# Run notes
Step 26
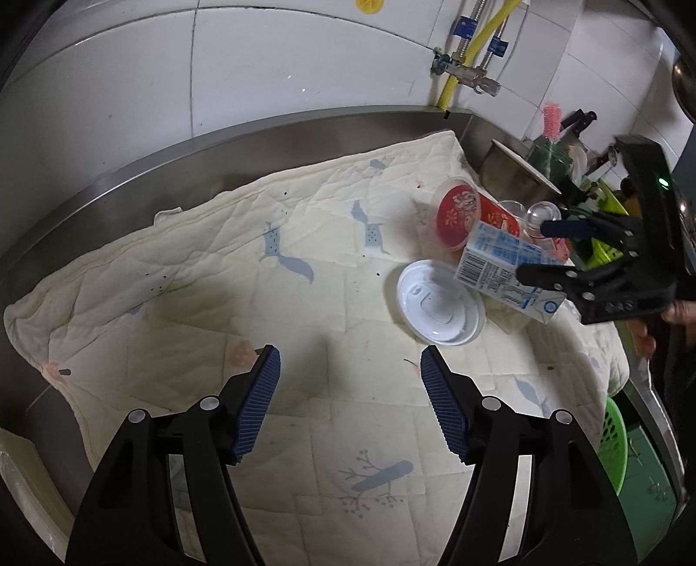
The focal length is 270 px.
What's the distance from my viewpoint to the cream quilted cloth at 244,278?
approximately 226 mm
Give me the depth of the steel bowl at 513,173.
approximately 404 mm
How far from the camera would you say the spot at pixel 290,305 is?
approximately 223 mm
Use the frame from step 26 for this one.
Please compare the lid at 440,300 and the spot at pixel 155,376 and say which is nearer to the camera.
the spot at pixel 155,376
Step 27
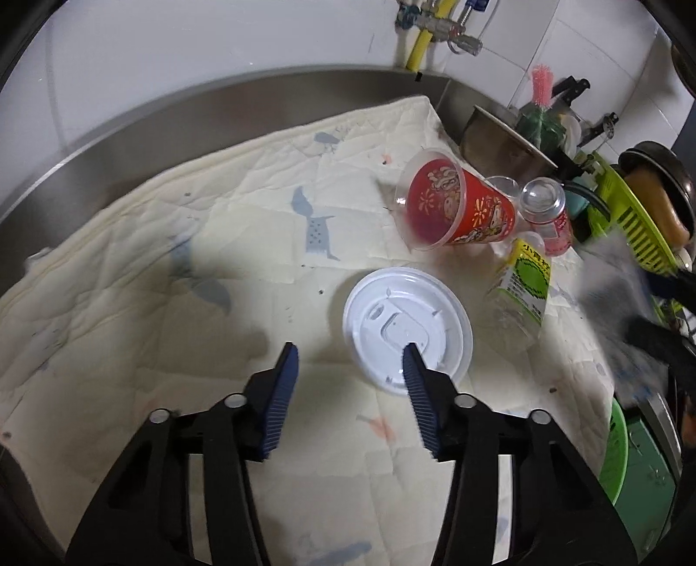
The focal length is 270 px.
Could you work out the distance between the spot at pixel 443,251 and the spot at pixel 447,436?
approximately 210 mm
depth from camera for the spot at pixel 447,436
approximately 65 mm
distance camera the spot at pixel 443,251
approximately 251 mm
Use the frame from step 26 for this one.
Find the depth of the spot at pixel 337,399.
approximately 184 mm
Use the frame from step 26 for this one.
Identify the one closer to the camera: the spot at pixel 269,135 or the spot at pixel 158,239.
the spot at pixel 158,239
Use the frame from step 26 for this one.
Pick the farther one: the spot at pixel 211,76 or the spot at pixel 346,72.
the spot at pixel 346,72
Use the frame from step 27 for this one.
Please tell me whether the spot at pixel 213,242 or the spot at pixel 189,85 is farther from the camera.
the spot at pixel 213,242
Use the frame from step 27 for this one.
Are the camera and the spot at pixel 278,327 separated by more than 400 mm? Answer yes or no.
no
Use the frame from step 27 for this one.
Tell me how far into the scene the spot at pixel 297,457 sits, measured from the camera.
approximately 128 mm
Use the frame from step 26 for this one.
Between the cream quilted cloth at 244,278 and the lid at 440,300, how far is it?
approximately 191 mm
